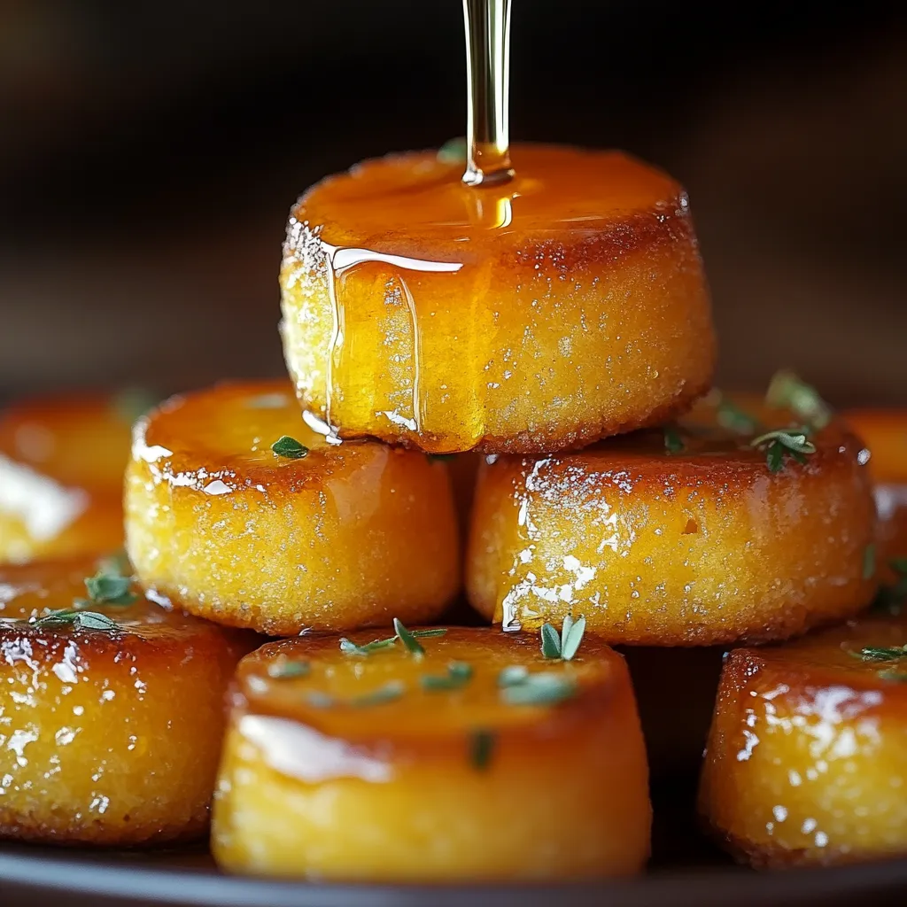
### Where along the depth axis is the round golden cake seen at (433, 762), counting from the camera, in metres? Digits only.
0.224

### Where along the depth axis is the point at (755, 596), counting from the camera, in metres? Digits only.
0.264

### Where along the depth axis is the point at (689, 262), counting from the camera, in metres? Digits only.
0.276

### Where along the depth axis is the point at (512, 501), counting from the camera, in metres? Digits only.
0.269

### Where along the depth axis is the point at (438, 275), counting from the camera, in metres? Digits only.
0.258

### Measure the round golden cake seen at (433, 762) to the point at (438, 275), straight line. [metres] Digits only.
0.066

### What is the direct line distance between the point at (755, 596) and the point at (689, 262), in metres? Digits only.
0.047

